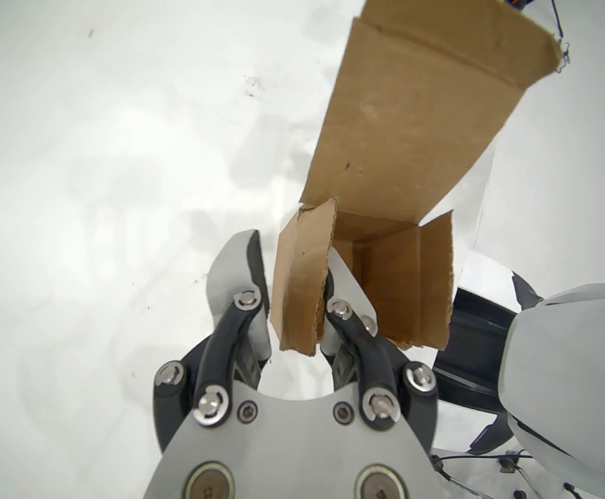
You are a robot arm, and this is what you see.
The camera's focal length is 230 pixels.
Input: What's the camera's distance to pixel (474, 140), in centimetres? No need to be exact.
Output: Estimated at 10 centimetres.
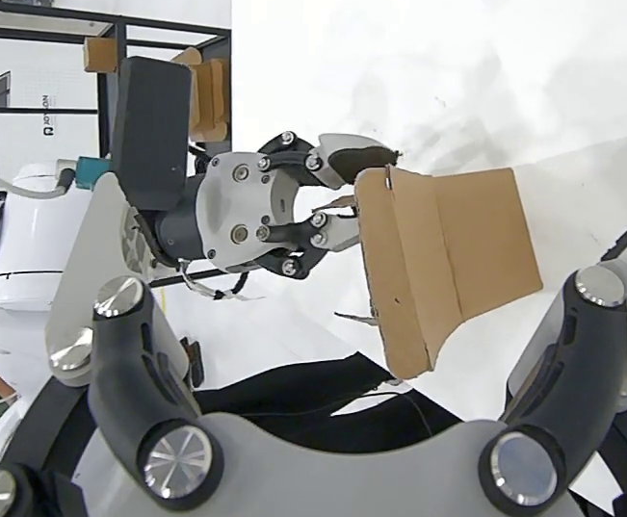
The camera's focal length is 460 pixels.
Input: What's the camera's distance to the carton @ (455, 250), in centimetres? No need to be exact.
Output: Estimated at 25 centimetres.
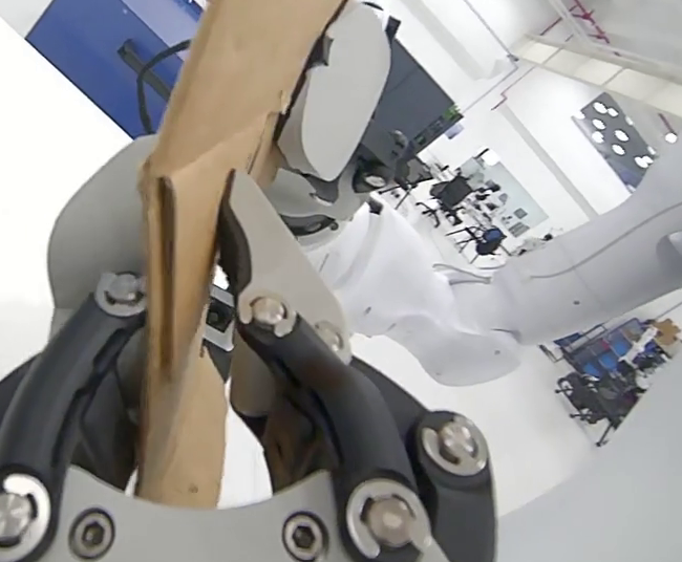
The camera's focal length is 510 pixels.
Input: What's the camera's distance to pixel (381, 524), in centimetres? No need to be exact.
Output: Estimated at 7 centimetres.
